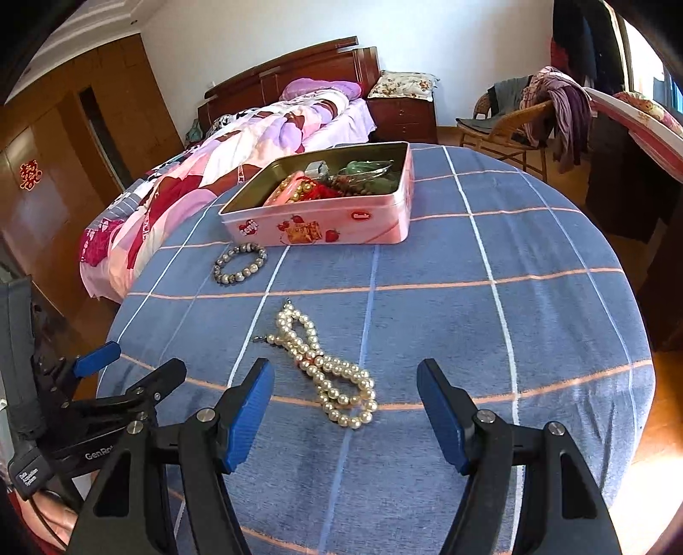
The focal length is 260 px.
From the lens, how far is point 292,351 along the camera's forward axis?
0.535ft

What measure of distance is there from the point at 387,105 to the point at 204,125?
2.028 metres

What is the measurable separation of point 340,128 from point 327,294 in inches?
55.91

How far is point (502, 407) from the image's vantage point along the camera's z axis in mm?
112

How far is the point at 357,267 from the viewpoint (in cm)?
21.6

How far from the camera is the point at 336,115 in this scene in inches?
51.17

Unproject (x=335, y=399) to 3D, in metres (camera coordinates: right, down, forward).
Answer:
(-0.005, 0.062, 0.144)

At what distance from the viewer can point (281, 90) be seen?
5.894 feet

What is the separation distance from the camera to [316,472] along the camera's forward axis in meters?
0.114

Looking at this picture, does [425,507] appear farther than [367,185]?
No

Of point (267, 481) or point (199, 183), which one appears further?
point (199, 183)

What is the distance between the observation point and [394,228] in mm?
213

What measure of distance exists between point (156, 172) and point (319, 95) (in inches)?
44.68

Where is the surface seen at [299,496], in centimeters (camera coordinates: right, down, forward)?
(-2.4, 10.6, 10.5)

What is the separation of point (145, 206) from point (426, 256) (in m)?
1.182

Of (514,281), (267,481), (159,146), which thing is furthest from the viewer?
(159,146)

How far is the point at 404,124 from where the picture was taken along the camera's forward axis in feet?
5.611

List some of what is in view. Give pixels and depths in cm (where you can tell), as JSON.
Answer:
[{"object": "cream pearl necklace", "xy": [325, 367]}, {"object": "pink biscuit tin", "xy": [325, 222], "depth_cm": 22.6}, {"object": "grey-green bead bracelet", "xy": [239, 264]}]
